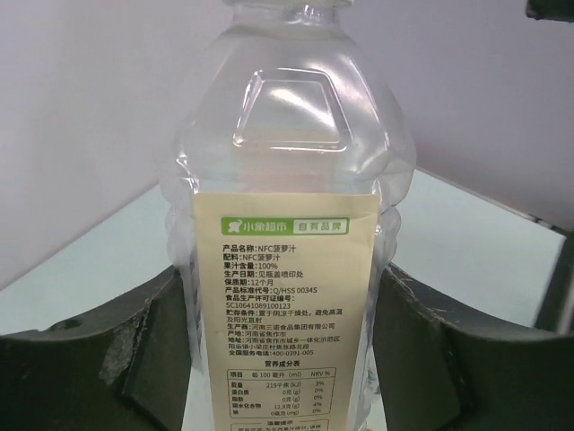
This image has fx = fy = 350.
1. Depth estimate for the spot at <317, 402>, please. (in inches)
5.1 inches
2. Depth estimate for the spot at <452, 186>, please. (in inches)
28.7 inches
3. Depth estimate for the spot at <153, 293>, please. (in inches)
3.9 inches
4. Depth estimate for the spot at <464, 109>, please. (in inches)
26.8 inches
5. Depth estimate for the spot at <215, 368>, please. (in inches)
4.7 inches
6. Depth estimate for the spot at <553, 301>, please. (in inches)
22.0 inches
